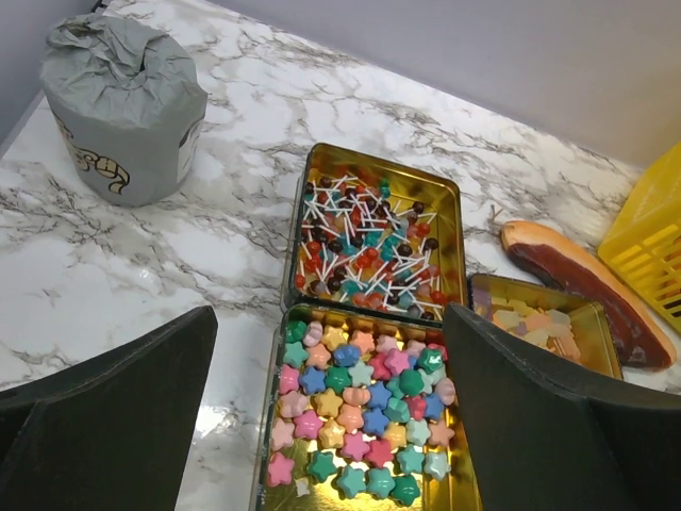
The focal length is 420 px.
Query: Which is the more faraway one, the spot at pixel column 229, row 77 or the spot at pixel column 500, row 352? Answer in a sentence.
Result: The spot at pixel column 229, row 77 is further away.
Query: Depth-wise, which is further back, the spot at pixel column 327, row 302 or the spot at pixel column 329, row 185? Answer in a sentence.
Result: It's the spot at pixel column 329, row 185.
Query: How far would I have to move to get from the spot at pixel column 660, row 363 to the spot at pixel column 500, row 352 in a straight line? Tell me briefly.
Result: Somewhere around 51.7 centimeters.
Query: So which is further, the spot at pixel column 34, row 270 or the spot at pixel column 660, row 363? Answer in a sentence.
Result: The spot at pixel column 660, row 363 is further.
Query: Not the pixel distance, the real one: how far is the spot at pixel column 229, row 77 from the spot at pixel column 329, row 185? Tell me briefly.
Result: Estimated: 18.8 centimeters.
